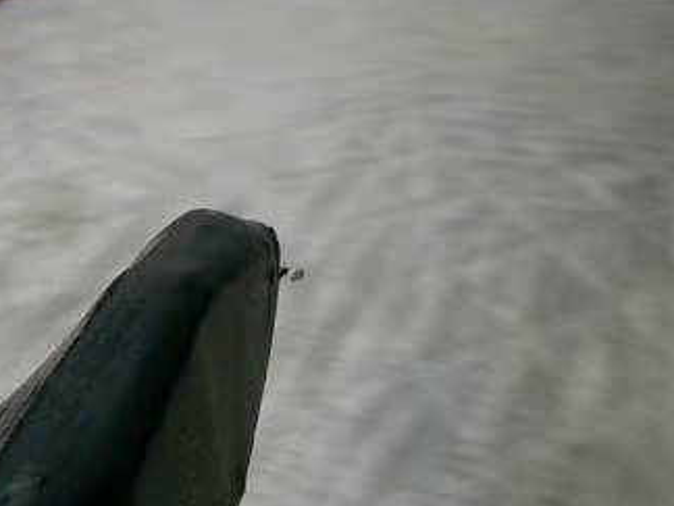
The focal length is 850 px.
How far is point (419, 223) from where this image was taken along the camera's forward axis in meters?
0.775

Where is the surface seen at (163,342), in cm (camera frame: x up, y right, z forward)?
(-0.7, -1.4, 7.2)

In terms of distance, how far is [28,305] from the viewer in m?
0.706

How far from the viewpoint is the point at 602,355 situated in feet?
2.084

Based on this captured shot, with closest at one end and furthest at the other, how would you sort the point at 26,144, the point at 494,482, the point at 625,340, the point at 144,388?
the point at 144,388
the point at 494,482
the point at 625,340
the point at 26,144

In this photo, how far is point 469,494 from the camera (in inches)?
21.44

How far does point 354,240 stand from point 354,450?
0.231 m

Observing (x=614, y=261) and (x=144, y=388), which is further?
(x=614, y=261)

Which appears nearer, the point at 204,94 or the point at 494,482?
the point at 494,482

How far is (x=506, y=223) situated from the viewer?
2.531 feet

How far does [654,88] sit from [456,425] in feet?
1.926

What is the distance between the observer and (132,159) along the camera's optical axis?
88.0 centimetres

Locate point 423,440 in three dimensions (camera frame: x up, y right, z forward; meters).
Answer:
(-0.125, 0.060, 0.579)

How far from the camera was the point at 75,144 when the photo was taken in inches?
35.69

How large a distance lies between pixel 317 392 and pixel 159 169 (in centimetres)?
34.3

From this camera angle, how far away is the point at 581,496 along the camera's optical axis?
53.9cm

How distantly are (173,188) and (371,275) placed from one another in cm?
23.1

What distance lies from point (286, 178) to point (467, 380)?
0.312 meters

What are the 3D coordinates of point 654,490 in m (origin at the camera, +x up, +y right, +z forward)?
(-0.154, 0.205, 0.539)

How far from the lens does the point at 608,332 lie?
653mm

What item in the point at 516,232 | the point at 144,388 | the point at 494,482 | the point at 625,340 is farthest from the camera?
the point at 516,232

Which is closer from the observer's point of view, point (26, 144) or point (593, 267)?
point (593, 267)

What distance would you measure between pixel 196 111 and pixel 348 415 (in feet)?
1.561
